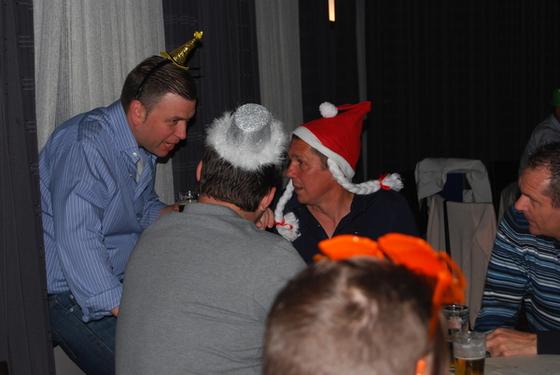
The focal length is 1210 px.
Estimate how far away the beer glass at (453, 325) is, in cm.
296.3
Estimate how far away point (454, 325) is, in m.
2.933
